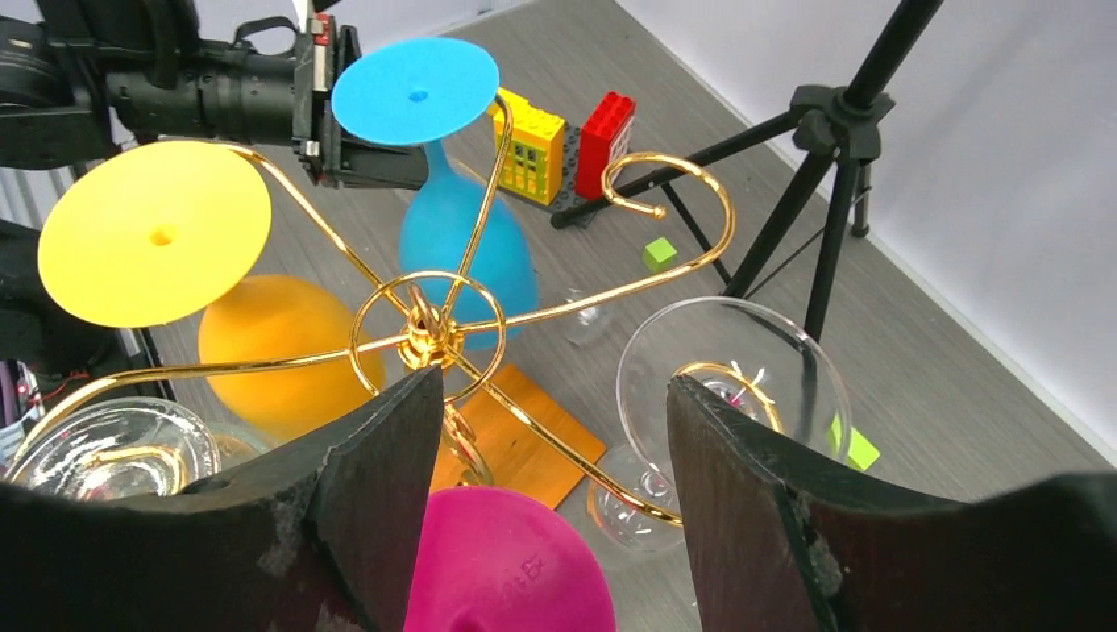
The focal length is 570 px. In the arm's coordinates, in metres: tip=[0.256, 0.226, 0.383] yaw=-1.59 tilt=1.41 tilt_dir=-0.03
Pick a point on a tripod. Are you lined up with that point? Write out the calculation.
Tripod: at (831, 117)
Going straight down, the gripper lands at: (526, 565)
Error right in the image ≈ 0.178 m
Error up in the image ≈ 0.225 m
Image right, in the arm's axes = (cos(yaw), sin(yaw)) = (cos(-1.59), sin(-1.59)) = (-0.019, -1.000)
Image up, in the arm's axes = (-sin(yaw), cos(yaw)) = (1.000, -0.019)
Move = error right * image right + error up * image up = 0.178 * (-0.019, -1.000) + 0.225 * (1.000, -0.019) = (0.222, -0.182) m
Goal = tip + move = (0.256, 0.226) + (0.222, -0.182) = (0.478, 0.044) m
Length of the move = sqrt(0.222^2 + (-0.182)^2) = 0.287 m
Lined up (within 0.02 m)? 0.287 >= 0.02, so no
